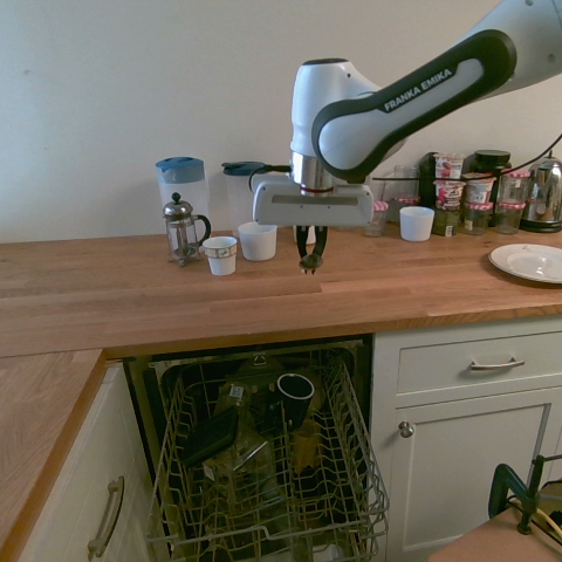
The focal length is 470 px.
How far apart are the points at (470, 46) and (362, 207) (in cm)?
33.3
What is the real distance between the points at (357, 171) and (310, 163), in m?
0.132
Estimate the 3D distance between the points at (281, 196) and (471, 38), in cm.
37.2
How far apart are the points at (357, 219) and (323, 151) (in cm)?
22.2
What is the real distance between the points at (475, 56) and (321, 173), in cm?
29.1
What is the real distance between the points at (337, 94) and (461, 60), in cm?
20.8
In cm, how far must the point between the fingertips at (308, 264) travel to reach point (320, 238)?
6.3
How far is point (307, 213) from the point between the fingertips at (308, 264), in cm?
11.2
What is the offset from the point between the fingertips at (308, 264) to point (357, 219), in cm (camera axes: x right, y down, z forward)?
8.9, -7.6, -5.6
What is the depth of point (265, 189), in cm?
76.8
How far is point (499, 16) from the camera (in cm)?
53.1
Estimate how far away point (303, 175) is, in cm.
74.6
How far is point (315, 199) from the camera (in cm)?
79.4
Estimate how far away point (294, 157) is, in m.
0.745
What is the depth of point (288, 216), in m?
0.800
